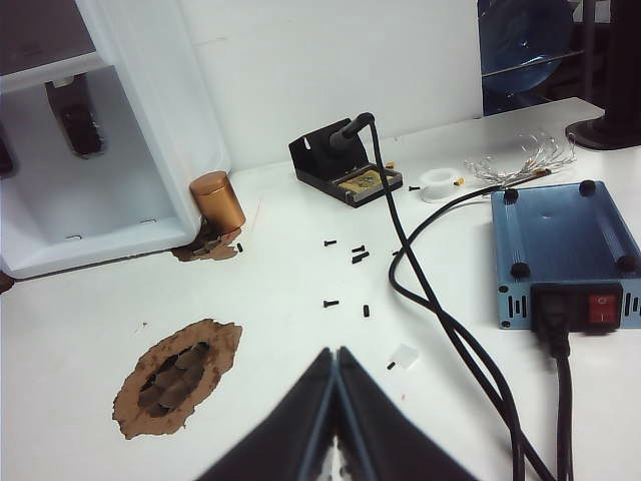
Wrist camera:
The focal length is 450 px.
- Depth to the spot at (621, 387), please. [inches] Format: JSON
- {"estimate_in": 10.4}
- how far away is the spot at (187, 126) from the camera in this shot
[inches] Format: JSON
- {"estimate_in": 22.5}
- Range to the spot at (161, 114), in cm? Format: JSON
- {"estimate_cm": 50.0}
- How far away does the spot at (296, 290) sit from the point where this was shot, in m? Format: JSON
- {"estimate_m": 0.421}
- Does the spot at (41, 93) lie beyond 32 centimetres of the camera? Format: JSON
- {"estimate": true}
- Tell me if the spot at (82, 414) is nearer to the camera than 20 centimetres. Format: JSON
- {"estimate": false}
